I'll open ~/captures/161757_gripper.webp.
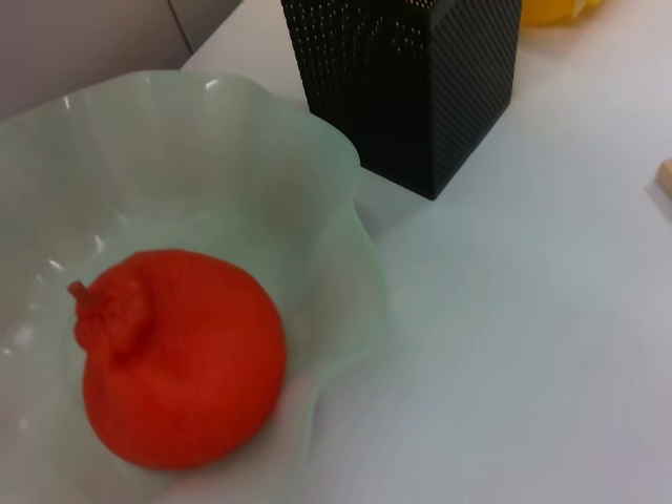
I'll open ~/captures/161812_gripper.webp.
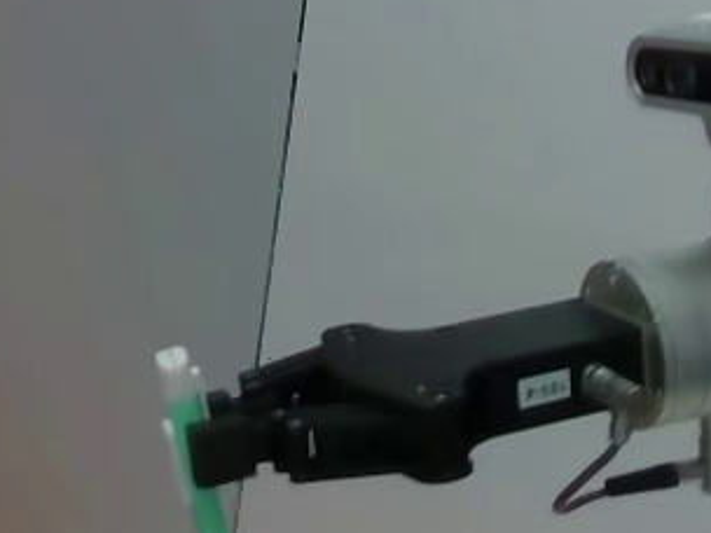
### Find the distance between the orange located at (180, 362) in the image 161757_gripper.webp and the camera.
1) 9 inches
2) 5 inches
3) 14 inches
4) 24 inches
1) 9 inches

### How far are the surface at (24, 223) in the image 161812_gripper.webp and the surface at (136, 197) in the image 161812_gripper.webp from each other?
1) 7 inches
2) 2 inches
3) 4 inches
3) 4 inches

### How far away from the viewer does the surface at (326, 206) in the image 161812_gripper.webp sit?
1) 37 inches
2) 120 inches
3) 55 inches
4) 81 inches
1) 37 inches

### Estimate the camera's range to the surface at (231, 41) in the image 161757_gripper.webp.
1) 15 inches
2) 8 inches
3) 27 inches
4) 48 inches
1) 15 inches

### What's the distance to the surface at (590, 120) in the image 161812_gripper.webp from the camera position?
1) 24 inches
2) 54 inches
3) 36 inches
3) 36 inches

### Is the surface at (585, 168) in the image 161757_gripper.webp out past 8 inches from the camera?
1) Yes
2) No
1) Yes

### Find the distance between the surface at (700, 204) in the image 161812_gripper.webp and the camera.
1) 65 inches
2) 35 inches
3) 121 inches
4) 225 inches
2) 35 inches

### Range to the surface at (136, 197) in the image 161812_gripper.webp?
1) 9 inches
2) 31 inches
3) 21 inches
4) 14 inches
2) 31 inches

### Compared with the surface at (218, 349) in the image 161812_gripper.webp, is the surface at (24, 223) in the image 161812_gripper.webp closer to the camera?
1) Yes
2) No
1) Yes

